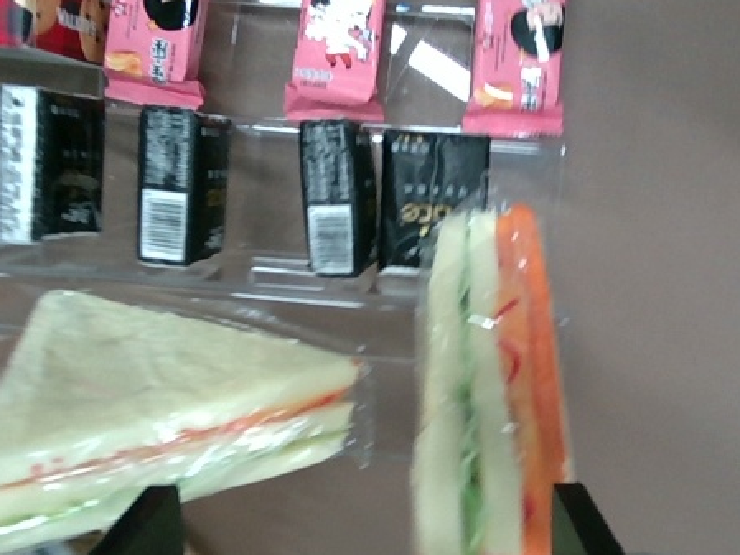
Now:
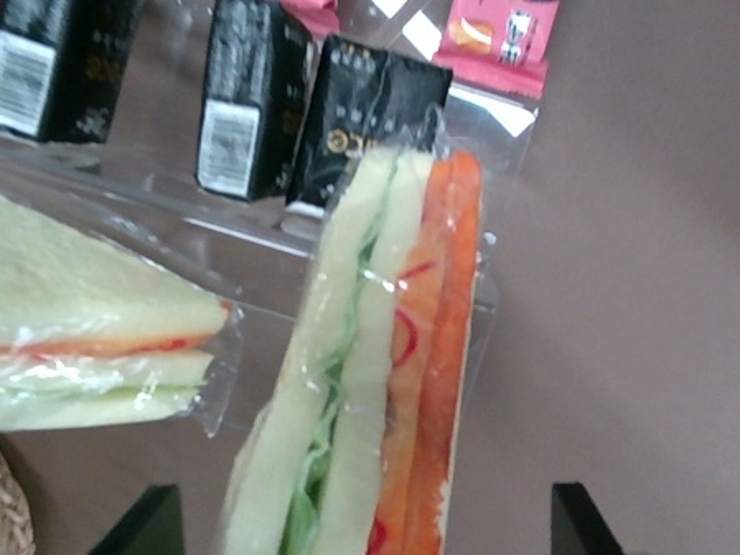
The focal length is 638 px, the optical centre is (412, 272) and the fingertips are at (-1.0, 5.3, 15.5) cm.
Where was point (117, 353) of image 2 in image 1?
[289, 415]
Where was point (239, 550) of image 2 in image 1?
[433, 535]
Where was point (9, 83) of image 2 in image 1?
[156, 226]
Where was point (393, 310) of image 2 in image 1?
[496, 341]
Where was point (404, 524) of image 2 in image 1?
[543, 496]
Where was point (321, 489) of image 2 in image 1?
[479, 482]
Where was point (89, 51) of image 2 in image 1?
[207, 187]
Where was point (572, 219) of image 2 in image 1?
[612, 225]
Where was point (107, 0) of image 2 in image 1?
[212, 144]
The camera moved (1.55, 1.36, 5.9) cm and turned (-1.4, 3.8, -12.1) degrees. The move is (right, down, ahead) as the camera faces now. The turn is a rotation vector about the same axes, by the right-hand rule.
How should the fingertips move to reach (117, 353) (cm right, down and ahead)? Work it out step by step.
Match in image 1: (289, 415)
Lens distortion: small
Without the rotation = (289, 415) rotated by (1.4, -3.8, 12.1) degrees = (219, 367)
Parallax in x = 219 - 117 = 102 px
Pixels from centre = 219 - 412 = -193 px
Depth = (focal length × move right - pixels from centre × move ahead) / parallax = (638 × 1.55 - (-193) × 5.9) / 102 = (988.9 - (-1138.7)) / 102 = 2127.6 / 102 = 20.9 cm
Right of the camera = (x - centre x) × depth / focal length = (117 - 412) × 20.9 / 638 = -9.7 cm
Down from the camera = (y - centre y) × depth / focal length = (353 - 272) × 20.9 / 638 = 2.7 cm
Offset = (right, down, depth) - fingertips = (-9.7, 2.7, 20.9) - (-1.0, 5.3, 15.5) = (-8.7, -2.6, 5.4) cm
Between the fingers? no
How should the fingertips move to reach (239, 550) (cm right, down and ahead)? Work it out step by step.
Match in image 1: (433, 535)
Lens distortion: small
Without the rotation = (433, 535) rotated by (1.4, -3.8, 12.1) degrees = (337, 512)
Parallax in x = 337 - 239 = 98 px
Pixels from centre = 337 - 412 = -75 px
Depth = (focal length × move right - pixels from centre × move ahead) / parallax = (638 × 1.55 - (-75) × 5.9) / 98 = (988.9 - (-442.5)) / 98 = 1431.4 / 98 = 14.6 cm
Right of the camera = (x - centre x) × depth / focal length = (239 - 412) × 14.6 / 638 = -4.0 cm
Down from the camera = (y - centre y) × depth / focal length = (550 - 272) × 14.6 / 638 = 6.4 cm
Offset = (right, down, depth) - fingertips = (-4.0, 6.4, 14.6) - (-1.0, 5.3, 15.5) = (-3.0, 1.1, -0.9) cm
Between the fingers? maybe
